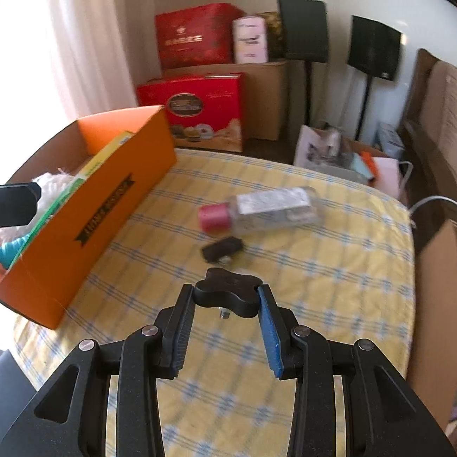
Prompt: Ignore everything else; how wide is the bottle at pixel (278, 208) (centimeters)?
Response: 3.8

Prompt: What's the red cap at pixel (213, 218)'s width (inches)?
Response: 1.2

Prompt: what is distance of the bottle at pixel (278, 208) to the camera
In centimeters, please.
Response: 20.2

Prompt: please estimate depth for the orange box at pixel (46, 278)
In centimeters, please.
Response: 14.7

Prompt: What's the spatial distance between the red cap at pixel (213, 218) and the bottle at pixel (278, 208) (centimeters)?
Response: 6.3

